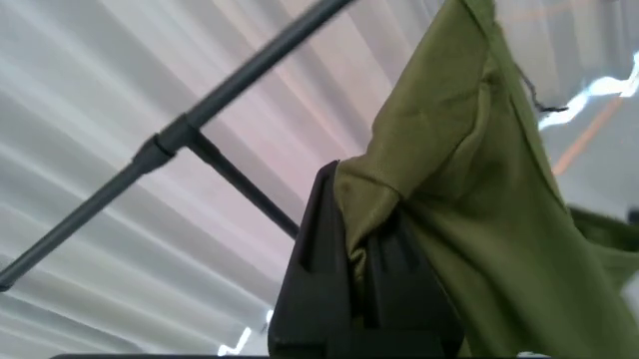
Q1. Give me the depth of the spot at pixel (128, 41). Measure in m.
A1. From the lens, the spot at pixel (128, 41) is about 0.889 m away.

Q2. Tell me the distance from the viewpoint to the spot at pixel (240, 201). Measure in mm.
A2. The distance from the camera to the spot at pixel (240, 201) is 1270 mm.

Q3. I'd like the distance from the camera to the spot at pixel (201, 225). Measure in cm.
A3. The spot at pixel (201, 225) appears at a camera distance of 129.8 cm.

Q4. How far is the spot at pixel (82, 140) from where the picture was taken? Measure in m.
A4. In camera coordinates, the spot at pixel (82, 140) has a depth of 1.001 m.

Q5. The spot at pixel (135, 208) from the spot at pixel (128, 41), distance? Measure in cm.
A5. Straight-line distance, the spot at pixel (135, 208) to the spot at pixel (128, 41): 57.3 cm.

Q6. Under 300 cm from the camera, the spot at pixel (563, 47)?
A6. Yes.

